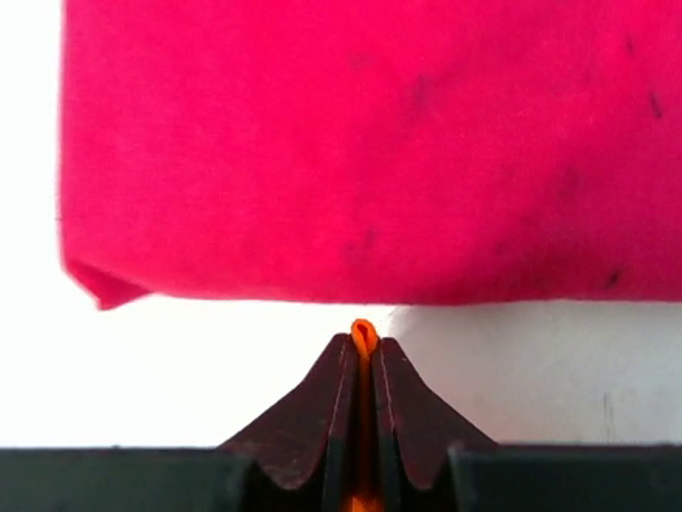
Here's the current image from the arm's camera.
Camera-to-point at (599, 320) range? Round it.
17cm
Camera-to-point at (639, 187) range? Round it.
14cm
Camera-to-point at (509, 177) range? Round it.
15cm
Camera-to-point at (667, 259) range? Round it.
14cm
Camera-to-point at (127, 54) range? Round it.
17cm
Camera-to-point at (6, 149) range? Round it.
22cm
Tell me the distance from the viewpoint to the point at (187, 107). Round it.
17cm
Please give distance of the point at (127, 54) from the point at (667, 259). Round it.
15cm
